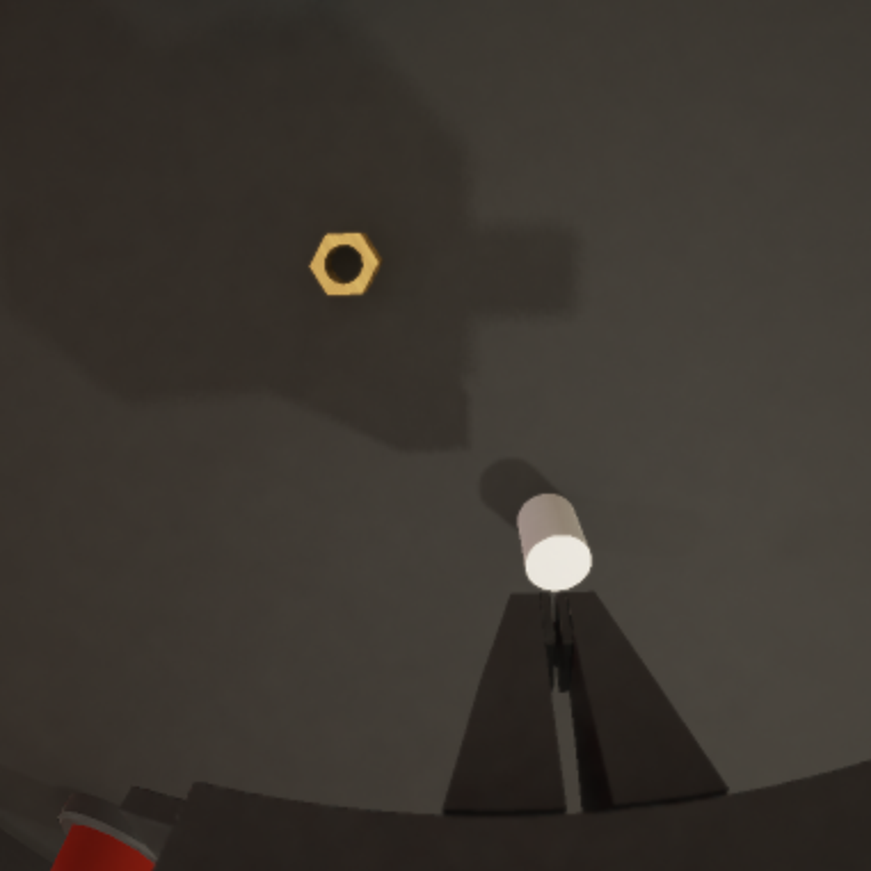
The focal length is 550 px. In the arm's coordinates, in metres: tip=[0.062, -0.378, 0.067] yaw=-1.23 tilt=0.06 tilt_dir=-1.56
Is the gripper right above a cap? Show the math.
Cap: at (552, 542)
Where the gripper would land: (536, 549)
Error right in the picture ≈ 0.004 m
Error up in the picture ≈ 0.002 m
Picture right, in the arm's axes = (cos(yaw), sin(yaw)) = (cos(-1.23), sin(-1.23)) = (0.334, -0.942)
Picture up, in the arm's axes = (-sin(yaw), cos(yaw)) = (0.942, 0.334)
Move = error right × picture right + error up × picture up = 0.004 × (0.334, -0.942) + 0.002 × (0.942, 0.334) = (0.003, -0.003) m
Goal = tip + move = (0.062, -0.378) + (0.003, -0.003) = (0.065, -0.381) m
Length of the move = √(0.003² + (-0.003)²) = 0.004 m
Lined up (within 0.02 m)? 0.004 < 0.02, so yes
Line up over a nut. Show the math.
Nut: at (328, 268)
Where the gripper would land: (536, 549)
Error right in the picture ≈ -0.053 m
Error up in the picture ≈ 0.074 m
Picture right, in the arm's axes = (cos(yaw), sin(yaw)) = (cos(-1.23), sin(-1.23)) = (0.334, -0.942)
Picture up, in the arm's axes = (-sin(yaw), cos(yaw)) = (0.942, 0.334)
Move = error right × picture right + error up × picture up = -0.053 × (0.334, -0.942) + 0.074 × (0.942, 0.334) = (0.052, 0.075) m
Goal = tip + move = (0.062, -0.378) + (0.052, 0.075) = (0.114, -0.303) m
Length of the move = √(0.052² + 0.075²) = 0.091 m
Lined up before the move (within 0.02 m)? 0.091 ≥ 0.02, so no
